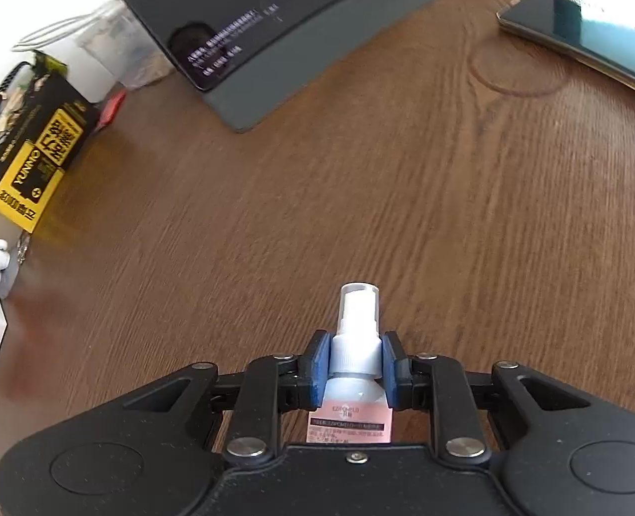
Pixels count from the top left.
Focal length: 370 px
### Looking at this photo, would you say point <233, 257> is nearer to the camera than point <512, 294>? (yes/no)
No.

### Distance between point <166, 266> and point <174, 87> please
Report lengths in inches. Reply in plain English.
Somewhere around 9.1 inches.

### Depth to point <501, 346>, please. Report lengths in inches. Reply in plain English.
Its depth is about 5.3 inches.

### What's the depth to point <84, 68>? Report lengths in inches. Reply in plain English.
I'd say 15.4 inches.

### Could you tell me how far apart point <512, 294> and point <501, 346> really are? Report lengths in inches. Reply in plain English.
It's about 0.9 inches.

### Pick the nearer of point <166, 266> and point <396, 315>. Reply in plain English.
Point <396, 315> is nearer the lens.

